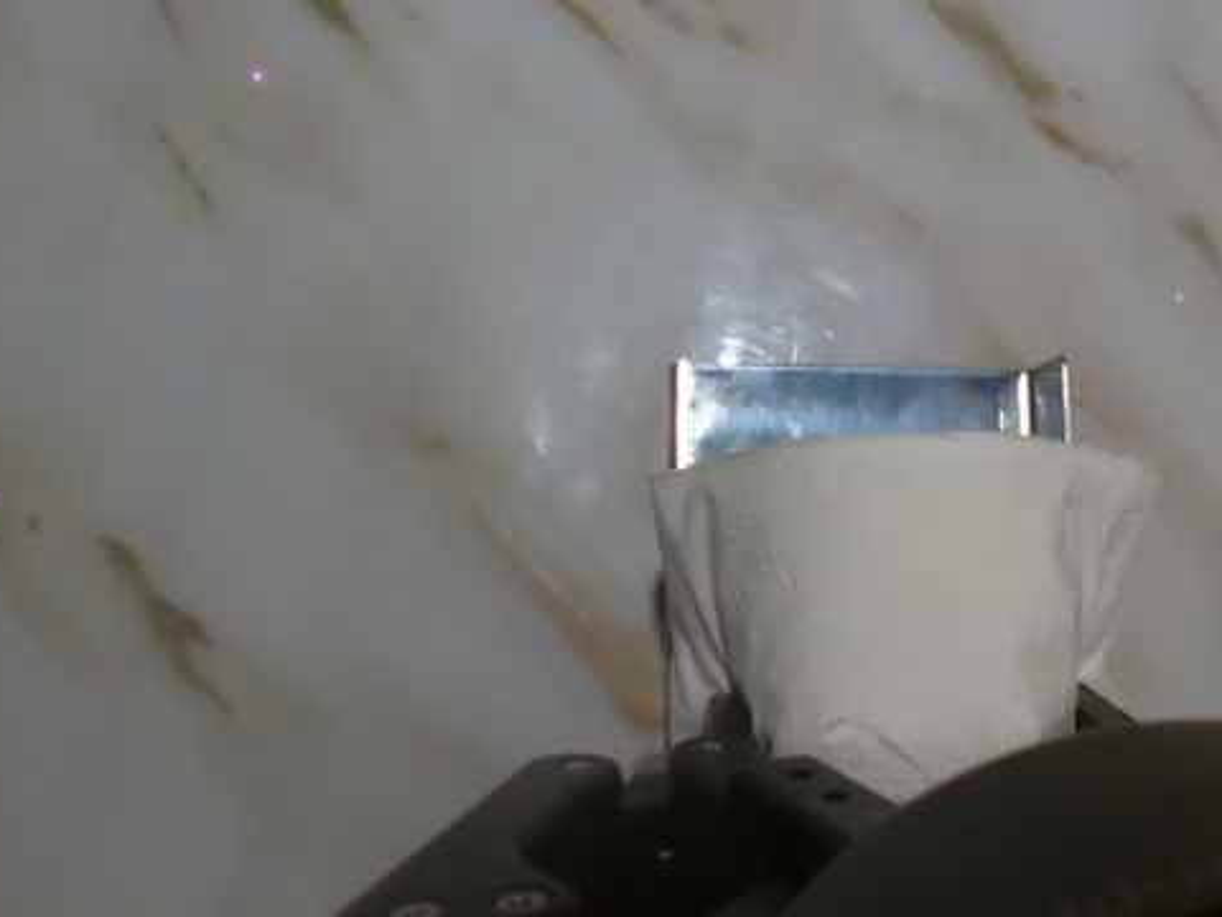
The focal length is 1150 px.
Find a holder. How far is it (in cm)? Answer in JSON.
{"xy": [869, 406], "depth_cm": 30.0}
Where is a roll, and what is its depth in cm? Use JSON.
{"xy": [884, 607], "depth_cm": 17.1}
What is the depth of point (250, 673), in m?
0.296
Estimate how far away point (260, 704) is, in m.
0.295
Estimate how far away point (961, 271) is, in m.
0.311
